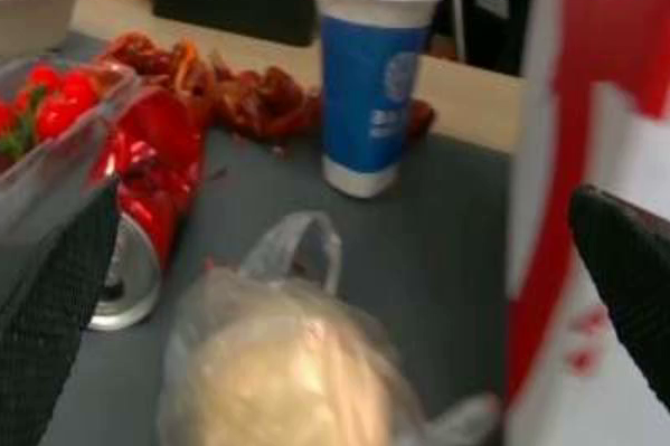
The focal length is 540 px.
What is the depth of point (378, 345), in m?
0.217
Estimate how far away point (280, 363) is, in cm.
18.4
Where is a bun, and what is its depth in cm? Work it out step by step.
Position in the image: (289, 417)
Opposite edges: (194, 418), (390, 418)
Apparent span = 390 - 194 = 196 px
Physical span ≈ 6.9 cm
Depth = focal length * physical span / apparent span = 540 * 6.9 / 196 = 19.0 cm
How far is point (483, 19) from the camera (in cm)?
255.4
